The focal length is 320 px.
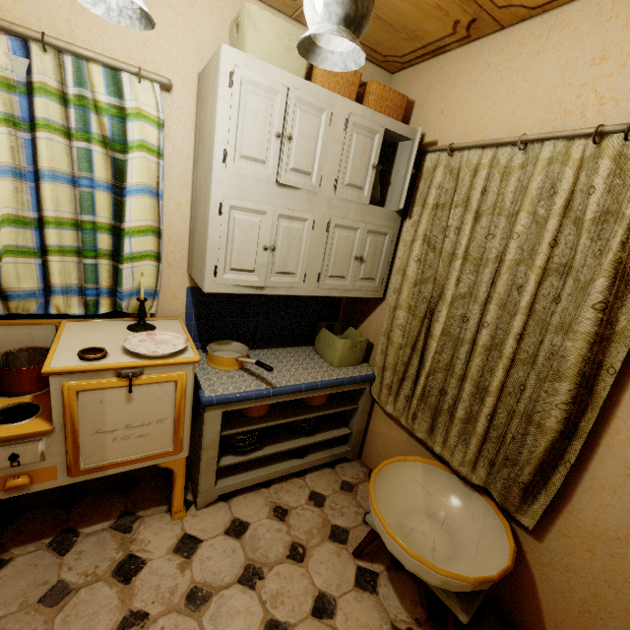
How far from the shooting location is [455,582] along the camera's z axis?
129 centimetres

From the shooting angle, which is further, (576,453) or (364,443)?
(364,443)

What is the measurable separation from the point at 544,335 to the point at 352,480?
5.54ft

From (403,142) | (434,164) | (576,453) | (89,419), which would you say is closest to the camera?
(576,453)

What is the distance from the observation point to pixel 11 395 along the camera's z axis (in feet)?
5.00

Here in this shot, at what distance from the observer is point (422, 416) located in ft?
6.35

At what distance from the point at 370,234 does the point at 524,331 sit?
107 centimetres

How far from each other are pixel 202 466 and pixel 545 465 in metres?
1.76

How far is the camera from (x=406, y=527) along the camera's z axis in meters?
1.68

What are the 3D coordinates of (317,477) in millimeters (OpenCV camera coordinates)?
(18, 1220, 2359)

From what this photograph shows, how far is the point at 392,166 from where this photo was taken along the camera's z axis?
2.19 meters

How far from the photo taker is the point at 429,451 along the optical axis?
6.74ft

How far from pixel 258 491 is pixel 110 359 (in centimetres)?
134

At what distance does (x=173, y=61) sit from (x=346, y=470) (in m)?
2.87

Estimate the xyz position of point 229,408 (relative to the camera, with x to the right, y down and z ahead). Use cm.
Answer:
(-49, 54, 182)

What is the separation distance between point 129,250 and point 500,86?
2179 mm

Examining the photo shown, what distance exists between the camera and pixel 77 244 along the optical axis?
169 centimetres

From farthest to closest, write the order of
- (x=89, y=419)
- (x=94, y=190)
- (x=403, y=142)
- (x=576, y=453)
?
(x=403, y=142)
(x=94, y=190)
(x=89, y=419)
(x=576, y=453)

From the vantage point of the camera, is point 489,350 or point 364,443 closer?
point 489,350

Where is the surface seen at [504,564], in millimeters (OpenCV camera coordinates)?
(838, 1103, 1393)

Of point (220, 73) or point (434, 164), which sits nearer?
point (220, 73)

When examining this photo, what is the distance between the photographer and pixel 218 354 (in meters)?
2.18

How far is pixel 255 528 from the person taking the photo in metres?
1.91
